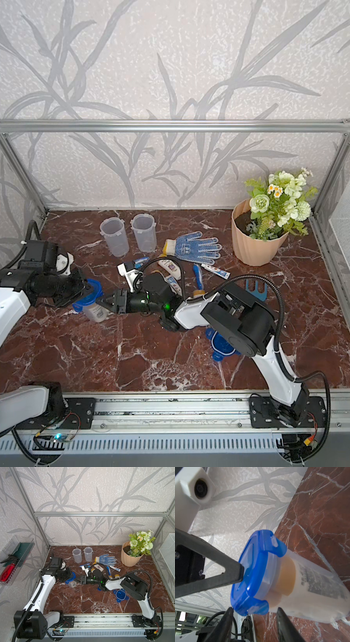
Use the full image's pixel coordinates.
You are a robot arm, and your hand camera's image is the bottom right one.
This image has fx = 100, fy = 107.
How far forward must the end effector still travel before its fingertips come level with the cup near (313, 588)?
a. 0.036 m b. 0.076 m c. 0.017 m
c.
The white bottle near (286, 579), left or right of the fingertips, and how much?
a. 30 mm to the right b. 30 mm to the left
a.
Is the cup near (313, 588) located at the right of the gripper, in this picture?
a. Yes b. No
a.
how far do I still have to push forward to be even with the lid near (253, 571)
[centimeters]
0.9 cm
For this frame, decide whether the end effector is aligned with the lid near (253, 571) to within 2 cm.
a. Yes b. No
b.
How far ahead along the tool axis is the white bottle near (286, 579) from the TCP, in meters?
0.011 m
